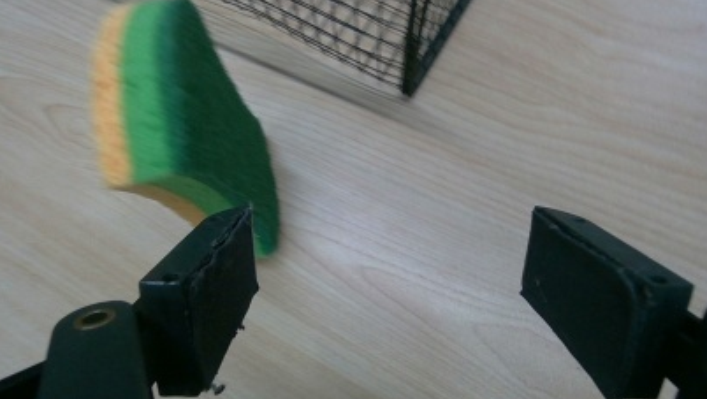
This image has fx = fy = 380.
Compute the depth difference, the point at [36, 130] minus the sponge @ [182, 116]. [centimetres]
roughly 11.8 cm

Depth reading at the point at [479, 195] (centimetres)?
roughly 19.6 cm

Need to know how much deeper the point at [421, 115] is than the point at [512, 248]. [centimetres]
roughly 3.1 cm

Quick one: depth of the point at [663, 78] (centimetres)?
roughly 21.5 cm

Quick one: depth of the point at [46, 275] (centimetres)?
roughly 19.4 cm

